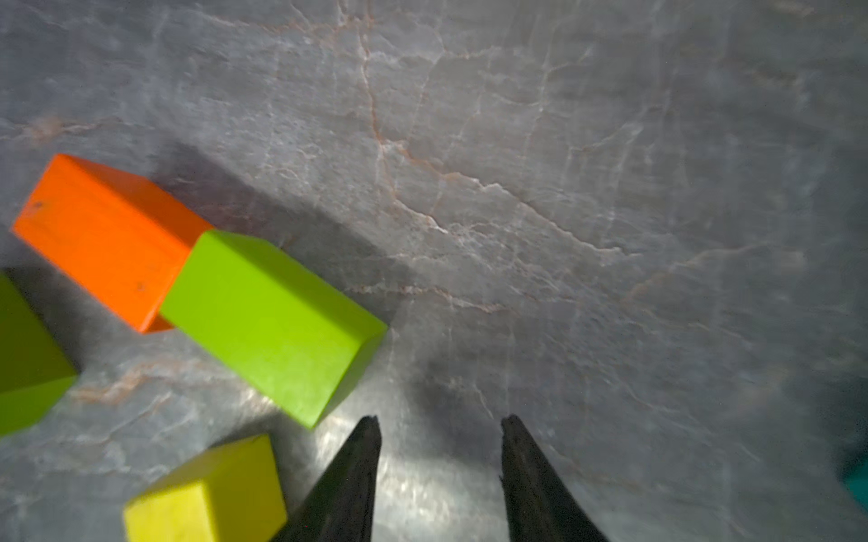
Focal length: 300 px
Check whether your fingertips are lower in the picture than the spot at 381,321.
Yes.
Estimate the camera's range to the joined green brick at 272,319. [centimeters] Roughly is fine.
It's roughly 9 centimeters from the lens.
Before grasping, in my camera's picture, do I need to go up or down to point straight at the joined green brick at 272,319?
It's up.
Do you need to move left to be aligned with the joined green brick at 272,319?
yes
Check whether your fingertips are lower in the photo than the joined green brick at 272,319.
Yes.
